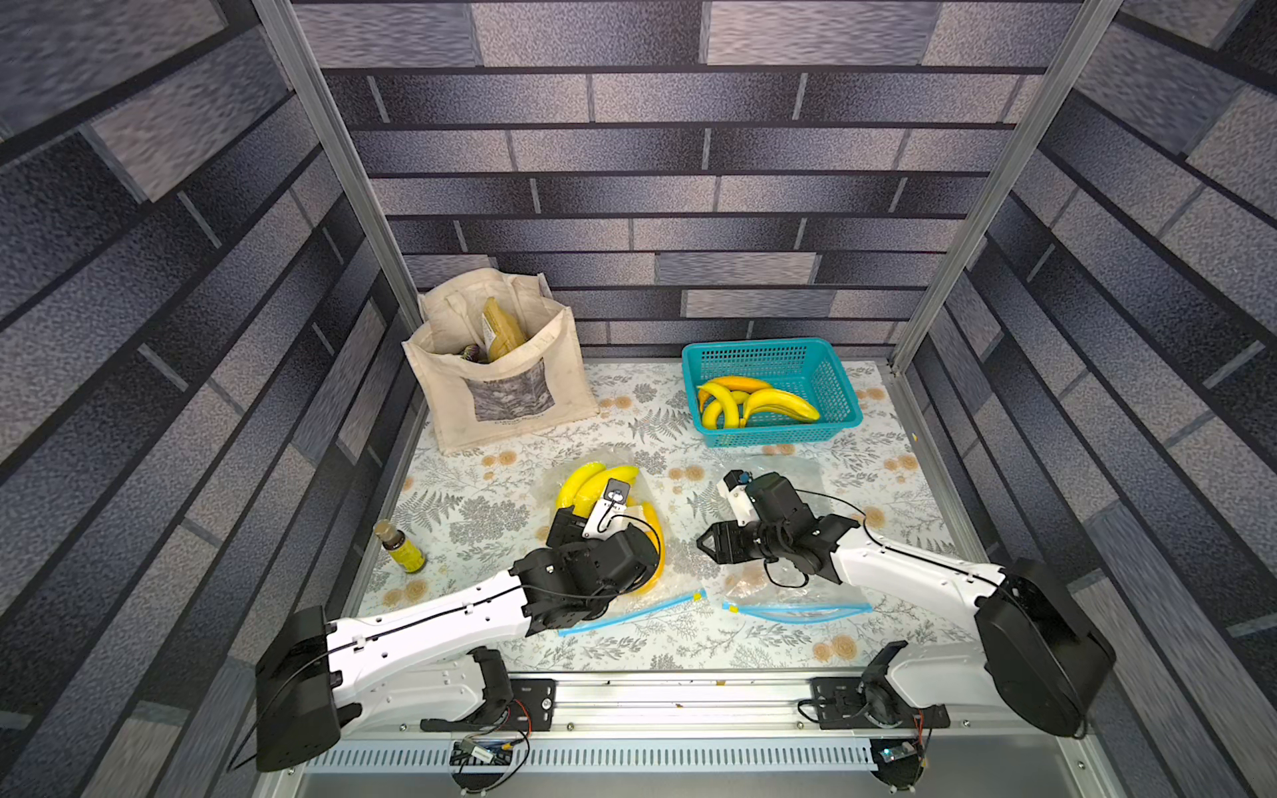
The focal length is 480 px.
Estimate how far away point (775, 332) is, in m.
1.219
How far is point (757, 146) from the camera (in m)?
0.883
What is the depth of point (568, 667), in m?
0.794
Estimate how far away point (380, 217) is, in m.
0.959
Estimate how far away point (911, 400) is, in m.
1.221
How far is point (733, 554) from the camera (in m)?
0.761
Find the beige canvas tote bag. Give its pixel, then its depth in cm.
(545, 383), 98.6 cm
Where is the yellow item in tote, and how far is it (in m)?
(509, 333), 0.957 m
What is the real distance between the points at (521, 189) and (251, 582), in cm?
77.9
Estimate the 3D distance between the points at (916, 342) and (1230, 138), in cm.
66.0
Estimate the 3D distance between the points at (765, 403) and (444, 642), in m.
0.786
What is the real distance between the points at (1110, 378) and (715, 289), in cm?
69.1
